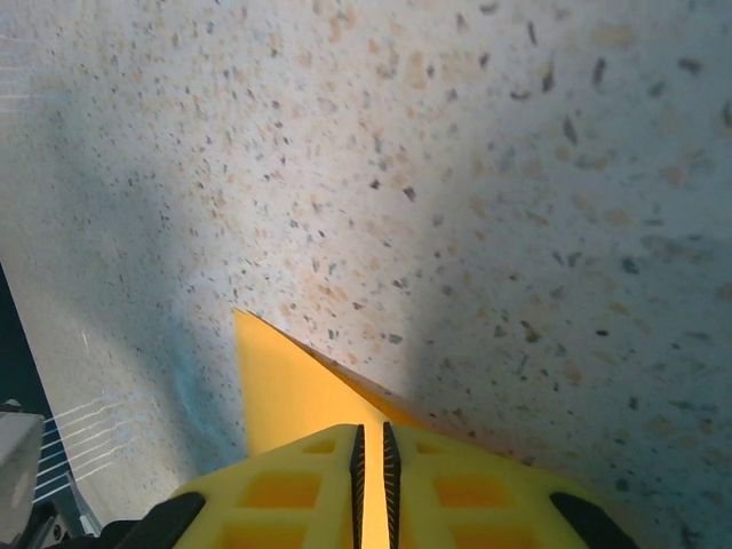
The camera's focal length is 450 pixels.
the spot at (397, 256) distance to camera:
9 centimeters
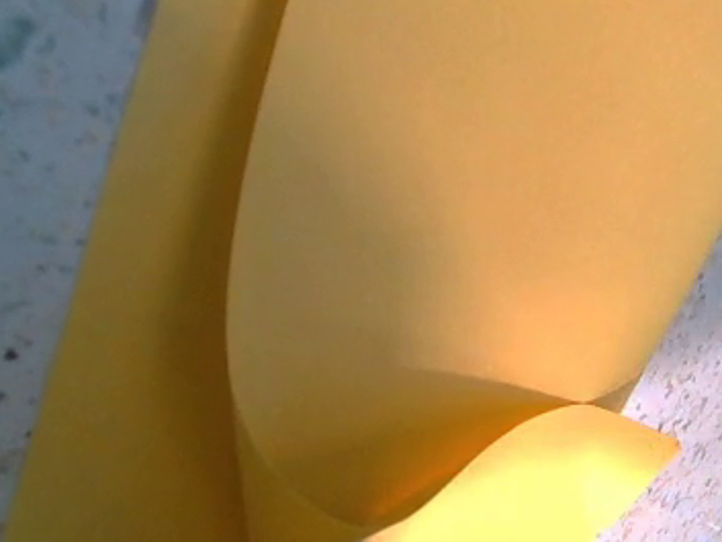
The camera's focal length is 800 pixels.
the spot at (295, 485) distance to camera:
8 centimeters
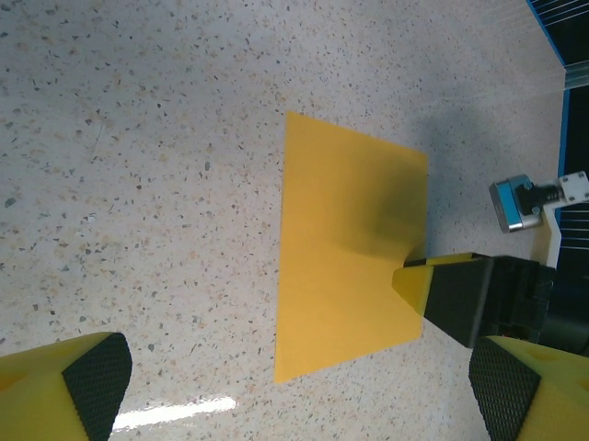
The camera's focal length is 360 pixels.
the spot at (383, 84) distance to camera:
32 centimeters
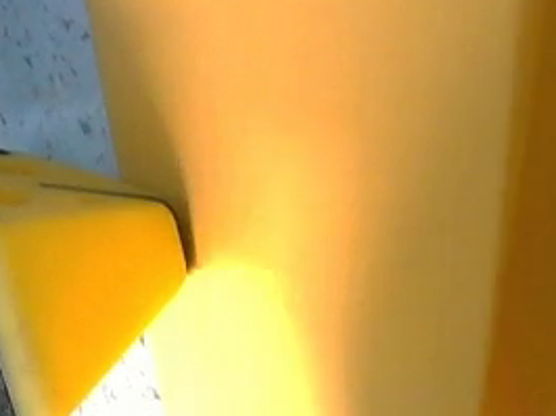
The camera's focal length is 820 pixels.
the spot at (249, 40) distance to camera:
11 centimeters
